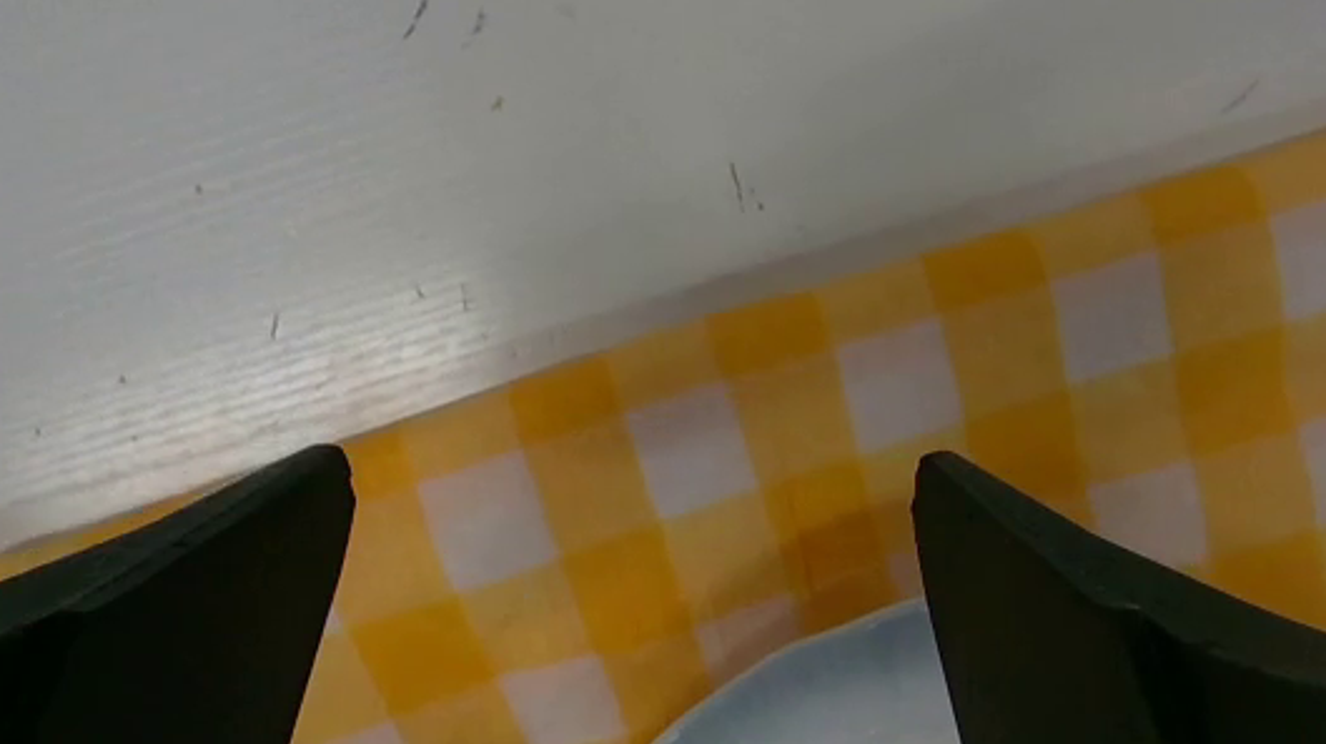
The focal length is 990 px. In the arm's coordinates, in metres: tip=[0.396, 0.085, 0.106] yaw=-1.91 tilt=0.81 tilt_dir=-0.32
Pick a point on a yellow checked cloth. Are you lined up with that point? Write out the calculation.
Yellow checked cloth: at (1199, 359)
Where the gripper would land if it went straight down: (648, 415)
Offset right in the image ≈ 0.125 m
Offset up in the image ≈ 0.012 m
Image right, in the arm's axes = (cos(yaw), sin(yaw)) = (cos(-1.91), sin(-1.91)) = (-0.333, -0.943)
Image up, in the arm's axes = (-sin(yaw), cos(yaw)) = (0.943, -0.333)
Move = offset right × image right + offset up × image up = 0.125 × (-0.333, -0.943) + 0.012 × (0.943, -0.333) = (-0.030, -0.122) m
Goal = tip + move = (0.396, 0.085) + (-0.030, -0.122) = (0.366, -0.037) m
Distance to move = √((-0.030)² + (-0.122)²) = 0.126 m
Lined up (within 0.02 m)? 0.126 ≥ 0.02, so no
